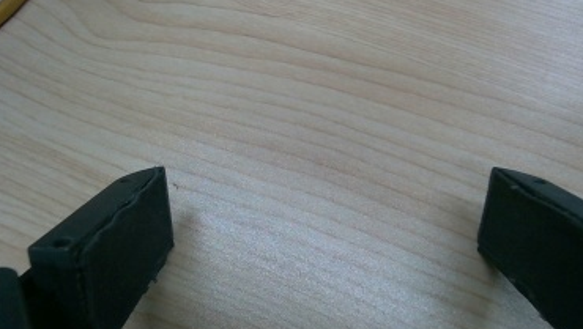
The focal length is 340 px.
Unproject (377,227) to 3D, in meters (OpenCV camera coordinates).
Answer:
(0.027, 0.020, 0.107)

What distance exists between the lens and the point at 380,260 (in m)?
0.103

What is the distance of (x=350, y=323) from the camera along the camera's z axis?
96 millimetres

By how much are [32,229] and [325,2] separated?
0.140 meters

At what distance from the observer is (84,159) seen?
0.387 feet

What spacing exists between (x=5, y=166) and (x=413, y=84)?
0.148 m

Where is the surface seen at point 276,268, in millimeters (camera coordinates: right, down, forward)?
(-4, 31, 103)

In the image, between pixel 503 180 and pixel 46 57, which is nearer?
pixel 503 180

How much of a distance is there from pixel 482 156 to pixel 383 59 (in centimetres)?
5.3

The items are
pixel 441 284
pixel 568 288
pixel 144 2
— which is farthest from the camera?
pixel 144 2

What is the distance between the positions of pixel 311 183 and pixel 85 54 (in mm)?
107

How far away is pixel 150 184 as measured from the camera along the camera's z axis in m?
0.078

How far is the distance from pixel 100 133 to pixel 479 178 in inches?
5.22

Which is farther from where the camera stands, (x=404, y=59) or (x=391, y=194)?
(x=404, y=59)

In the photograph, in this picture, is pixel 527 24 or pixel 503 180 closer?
pixel 503 180

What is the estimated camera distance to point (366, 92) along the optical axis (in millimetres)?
129

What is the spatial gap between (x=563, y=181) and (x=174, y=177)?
0.130m

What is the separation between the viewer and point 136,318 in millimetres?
97

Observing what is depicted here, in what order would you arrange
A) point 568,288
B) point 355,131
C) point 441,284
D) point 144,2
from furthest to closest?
point 144,2, point 355,131, point 441,284, point 568,288

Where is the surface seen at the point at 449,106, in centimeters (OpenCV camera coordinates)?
(5.9, -2.2, 12.6)

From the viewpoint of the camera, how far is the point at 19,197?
11.2 centimetres

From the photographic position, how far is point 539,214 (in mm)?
69

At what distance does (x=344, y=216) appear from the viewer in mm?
109
